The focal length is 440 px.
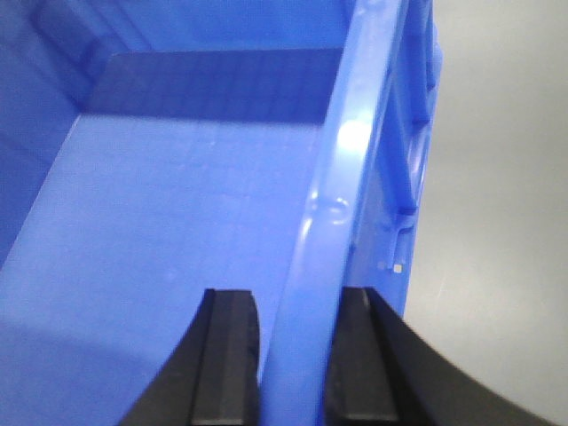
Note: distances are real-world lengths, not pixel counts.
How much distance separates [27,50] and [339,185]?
1.121ft

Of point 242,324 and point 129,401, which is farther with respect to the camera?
point 129,401

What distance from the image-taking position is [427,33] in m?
0.23

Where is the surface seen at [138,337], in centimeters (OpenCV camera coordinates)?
(-9.8, 9.4, 30.0)

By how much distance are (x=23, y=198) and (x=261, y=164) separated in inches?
7.70

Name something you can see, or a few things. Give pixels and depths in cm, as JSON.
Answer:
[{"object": "blue bin", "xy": [178, 204], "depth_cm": 32.6}]

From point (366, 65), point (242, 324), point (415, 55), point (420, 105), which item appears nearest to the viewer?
point (242, 324)

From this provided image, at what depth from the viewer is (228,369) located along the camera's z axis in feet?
0.28

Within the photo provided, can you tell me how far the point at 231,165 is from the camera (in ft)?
1.08

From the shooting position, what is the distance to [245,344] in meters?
0.09

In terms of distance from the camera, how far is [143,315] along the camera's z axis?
30.4cm

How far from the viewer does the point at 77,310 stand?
31.5 cm

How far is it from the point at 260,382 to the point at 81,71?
1.259 ft

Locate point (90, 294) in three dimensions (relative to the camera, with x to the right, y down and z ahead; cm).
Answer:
(-14.0, 6.9, 32.1)

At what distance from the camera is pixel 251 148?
0.34m

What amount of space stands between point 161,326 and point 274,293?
0.262 ft

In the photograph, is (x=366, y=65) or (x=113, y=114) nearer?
(x=366, y=65)

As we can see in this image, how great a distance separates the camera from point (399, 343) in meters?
0.09
